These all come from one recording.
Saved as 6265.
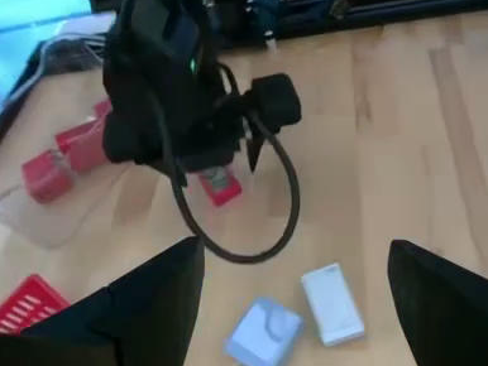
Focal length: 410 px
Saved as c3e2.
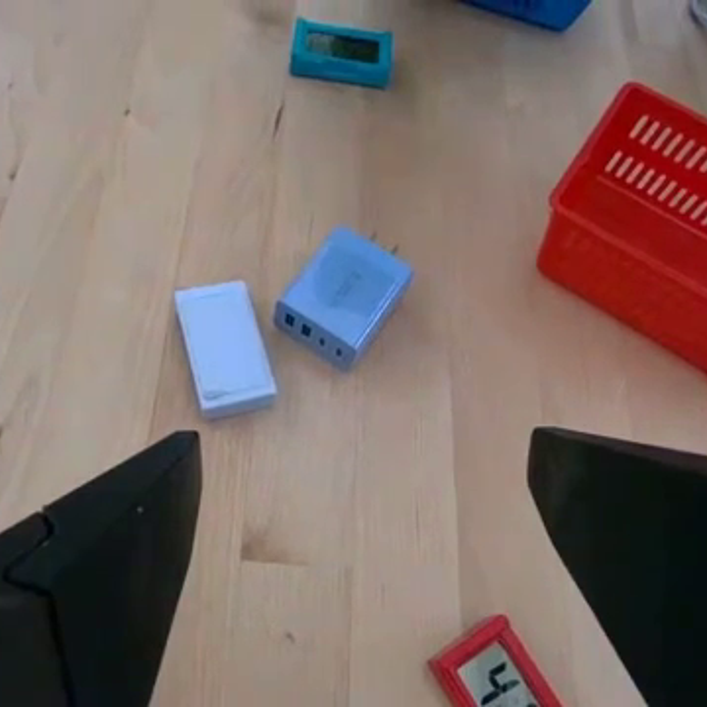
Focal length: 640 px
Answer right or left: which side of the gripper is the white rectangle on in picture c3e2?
Left.
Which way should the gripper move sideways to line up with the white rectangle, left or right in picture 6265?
Right.
